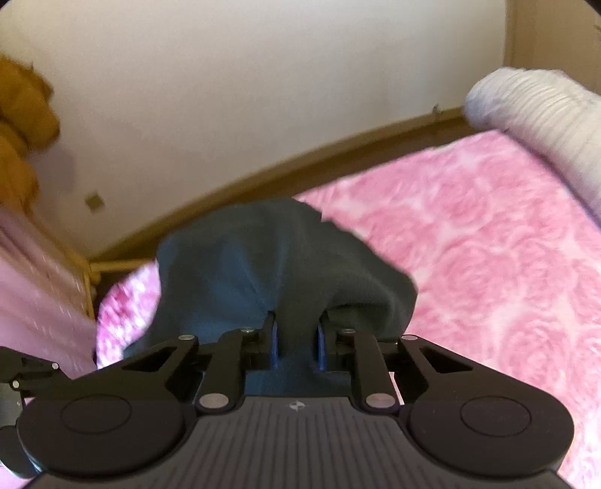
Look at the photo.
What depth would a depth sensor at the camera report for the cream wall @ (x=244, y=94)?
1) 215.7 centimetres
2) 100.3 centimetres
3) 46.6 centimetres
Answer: 2)
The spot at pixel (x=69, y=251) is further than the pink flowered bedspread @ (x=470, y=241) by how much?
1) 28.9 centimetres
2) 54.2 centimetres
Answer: 2)
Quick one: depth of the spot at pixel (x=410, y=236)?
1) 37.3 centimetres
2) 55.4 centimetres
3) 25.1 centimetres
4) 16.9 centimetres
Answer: 1)
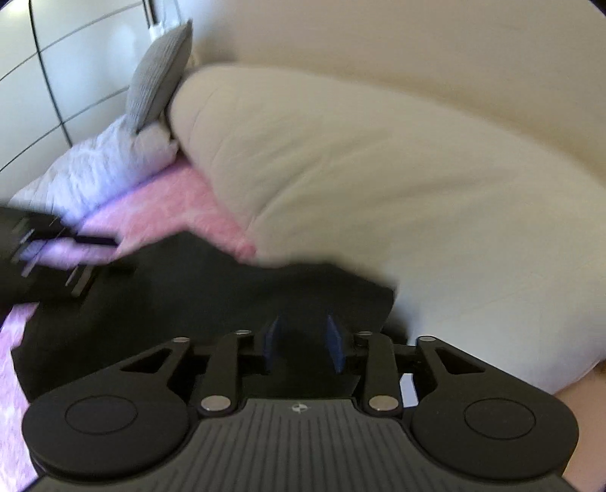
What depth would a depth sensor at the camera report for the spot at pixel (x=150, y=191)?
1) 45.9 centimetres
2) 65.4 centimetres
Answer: 2)
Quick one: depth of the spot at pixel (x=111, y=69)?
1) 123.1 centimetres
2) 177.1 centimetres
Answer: 1)
